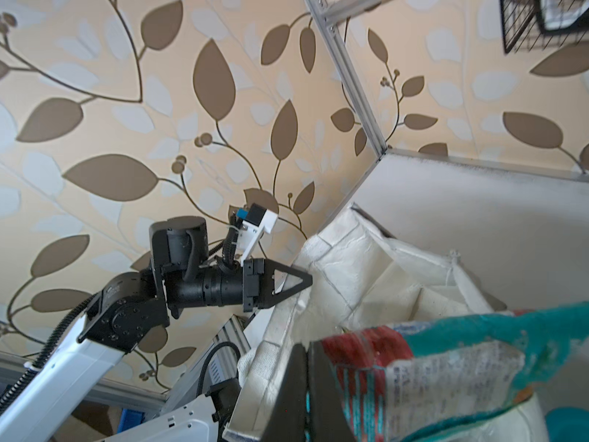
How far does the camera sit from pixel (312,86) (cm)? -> 69.9 cm, roughly.
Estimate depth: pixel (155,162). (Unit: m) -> Roughly 0.569 m from the viewpoint.
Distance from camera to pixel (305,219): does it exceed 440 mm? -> yes
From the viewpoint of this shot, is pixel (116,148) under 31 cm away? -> no
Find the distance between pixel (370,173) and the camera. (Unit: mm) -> 815 mm from the camera.
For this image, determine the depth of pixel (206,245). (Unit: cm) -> I'd say 36.5 cm.
